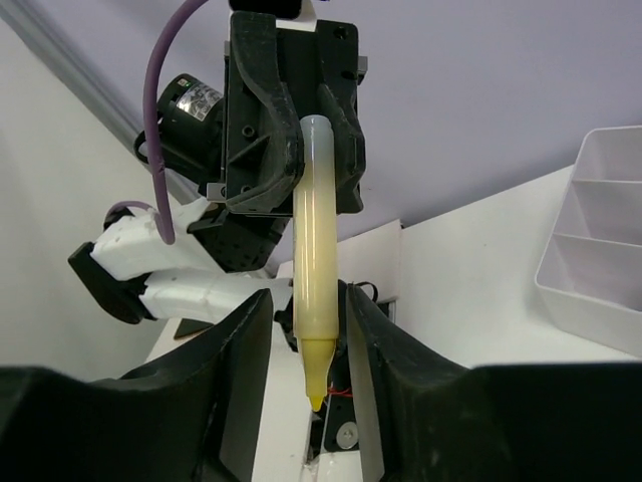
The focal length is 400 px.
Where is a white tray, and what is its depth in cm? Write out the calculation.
Pixel: (589, 273)
Edge pixels: (588, 135), (588, 338)
Size in pixels = 338 - 135 = 203 px
Actual size ≈ 19.0 cm
Depth = focal length × actual size / size in pixels = 400 × 19.0 / 203 = 37.4 cm
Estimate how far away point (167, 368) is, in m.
0.075
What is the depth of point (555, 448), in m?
0.030
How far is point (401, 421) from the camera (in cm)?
5.3
